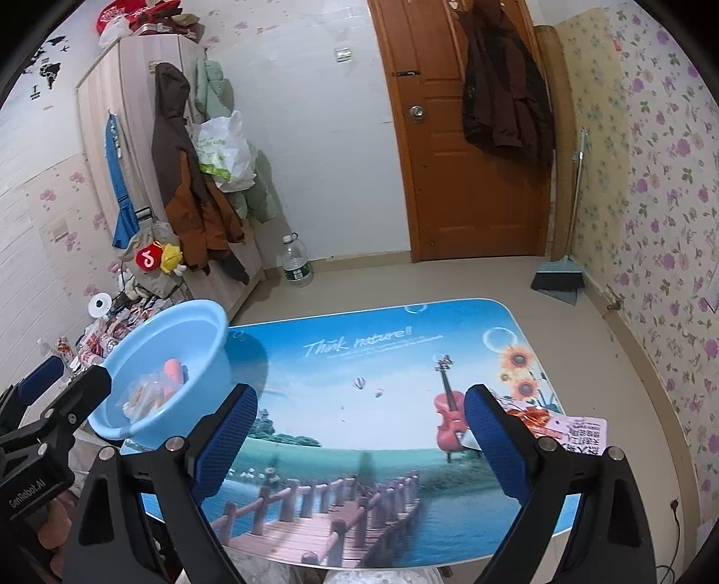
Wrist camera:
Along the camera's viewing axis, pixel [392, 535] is 17.0 cm out.
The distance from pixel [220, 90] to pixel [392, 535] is 176.8 cm.
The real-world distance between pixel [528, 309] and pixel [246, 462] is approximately 130.6 cm.
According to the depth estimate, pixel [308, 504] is 20.4 cm from the camera.
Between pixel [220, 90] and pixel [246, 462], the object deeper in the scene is pixel [220, 90].
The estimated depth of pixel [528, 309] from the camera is 115.0 cm.
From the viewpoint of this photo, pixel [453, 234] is 152.5 cm away.
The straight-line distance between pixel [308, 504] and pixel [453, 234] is 157.6 cm.
